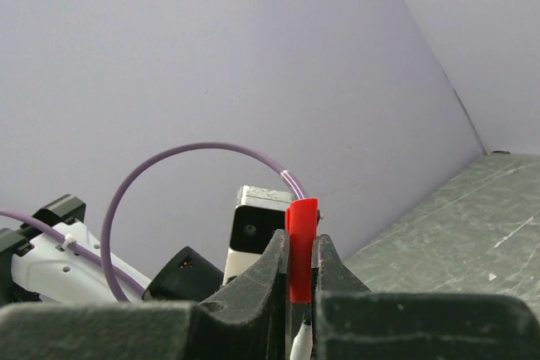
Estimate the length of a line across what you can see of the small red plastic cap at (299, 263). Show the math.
Actual size ≈ 4.0 cm
Edge pixels: (298, 302), (302, 199)
Apparent size = √((302 − 298)² + (302 − 199)²) = 103 px
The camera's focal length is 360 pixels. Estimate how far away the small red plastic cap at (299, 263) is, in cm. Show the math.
Depth = focal length × actual size ÷ apparent size = 360 × 4.0 ÷ 103 = 14.0 cm
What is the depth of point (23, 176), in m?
0.64
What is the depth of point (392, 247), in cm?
73.2
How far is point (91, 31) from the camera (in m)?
0.63
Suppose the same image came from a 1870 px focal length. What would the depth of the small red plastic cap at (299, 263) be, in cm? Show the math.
Depth = focal length × actual size ÷ apparent size = 1870 × 4.0 ÷ 103 = 72.6 cm
